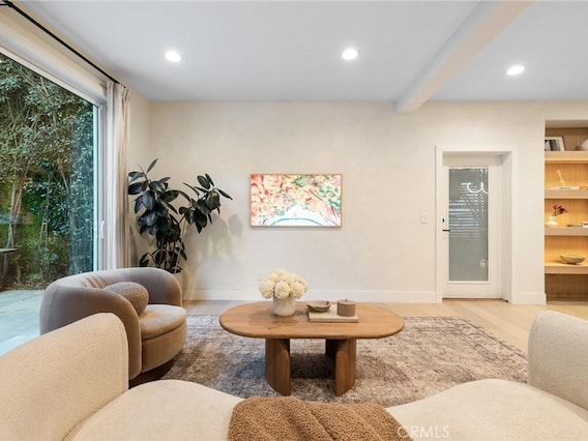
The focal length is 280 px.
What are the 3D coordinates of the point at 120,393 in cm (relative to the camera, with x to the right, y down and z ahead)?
(-69, 70, 113)

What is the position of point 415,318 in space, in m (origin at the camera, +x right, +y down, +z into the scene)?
(1.41, 1.14, 3.24)

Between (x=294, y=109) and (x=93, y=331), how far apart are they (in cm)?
357

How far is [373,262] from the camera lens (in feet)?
12.8

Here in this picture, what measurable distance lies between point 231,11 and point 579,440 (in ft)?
9.79

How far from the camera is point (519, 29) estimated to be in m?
2.37

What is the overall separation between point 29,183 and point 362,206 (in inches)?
139

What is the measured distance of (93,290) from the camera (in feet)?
5.77

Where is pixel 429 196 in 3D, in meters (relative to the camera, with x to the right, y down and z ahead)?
(1.89, -0.34, 3.89)

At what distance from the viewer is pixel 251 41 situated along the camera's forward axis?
8.35ft

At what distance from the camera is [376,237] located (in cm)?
392

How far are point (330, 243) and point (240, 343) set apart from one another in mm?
1878

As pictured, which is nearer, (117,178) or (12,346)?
(12,346)

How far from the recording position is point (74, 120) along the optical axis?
287cm

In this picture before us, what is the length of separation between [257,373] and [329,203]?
242 cm

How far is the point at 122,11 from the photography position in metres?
2.19

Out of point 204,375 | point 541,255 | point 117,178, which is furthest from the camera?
point 541,255

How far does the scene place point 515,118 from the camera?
3.84 metres

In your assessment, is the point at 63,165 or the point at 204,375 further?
the point at 63,165

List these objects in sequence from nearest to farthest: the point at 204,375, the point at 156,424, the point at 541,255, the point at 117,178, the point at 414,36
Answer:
the point at 156,424 → the point at 204,375 → the point at 414,36 → the point at 117,178 → the point at 541,255

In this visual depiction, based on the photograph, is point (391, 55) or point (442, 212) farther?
point (442, 212)

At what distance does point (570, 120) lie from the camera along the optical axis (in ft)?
12.5

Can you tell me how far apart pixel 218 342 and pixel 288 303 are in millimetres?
998
